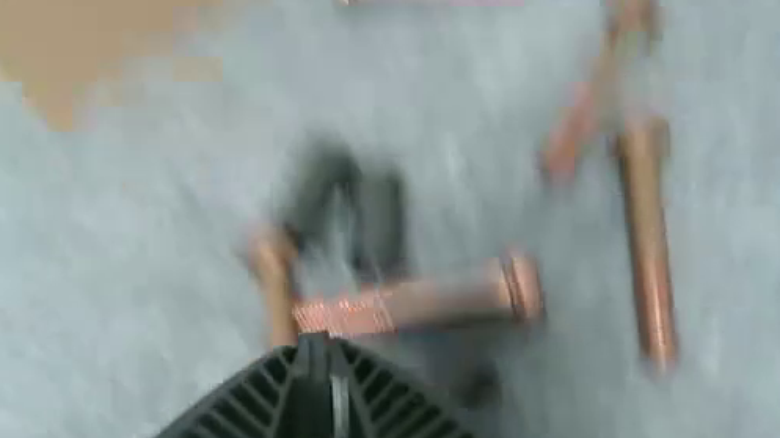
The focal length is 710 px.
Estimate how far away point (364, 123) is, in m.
0.259
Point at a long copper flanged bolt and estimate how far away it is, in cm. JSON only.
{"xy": [644, 142], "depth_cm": 21.7}
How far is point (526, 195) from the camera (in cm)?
23.2
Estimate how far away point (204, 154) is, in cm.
26.7
